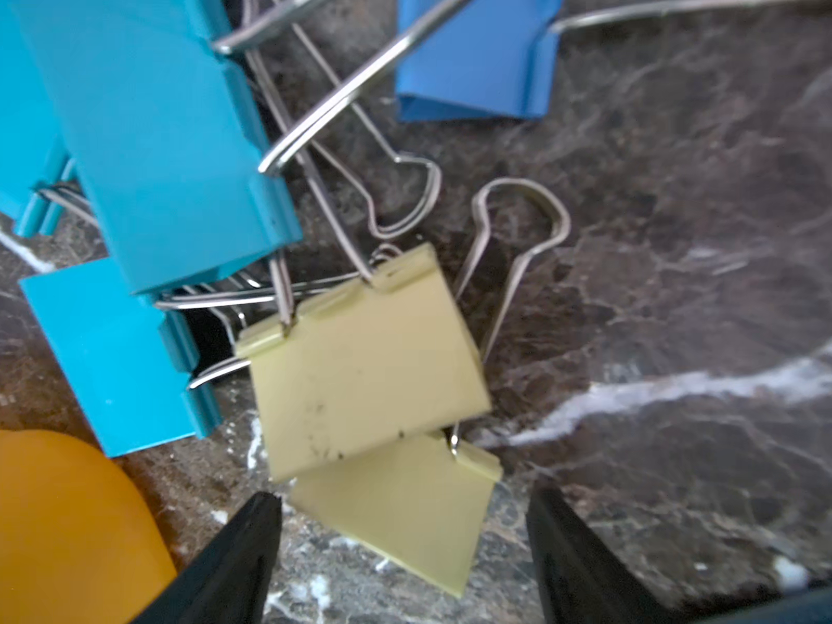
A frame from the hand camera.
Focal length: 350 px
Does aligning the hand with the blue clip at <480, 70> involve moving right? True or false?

True

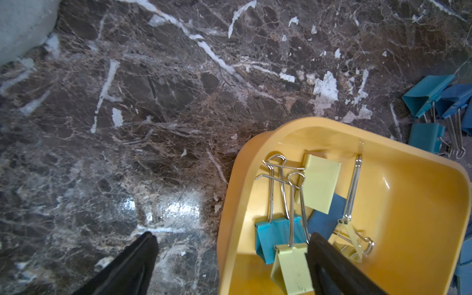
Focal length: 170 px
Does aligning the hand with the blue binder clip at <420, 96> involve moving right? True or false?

True

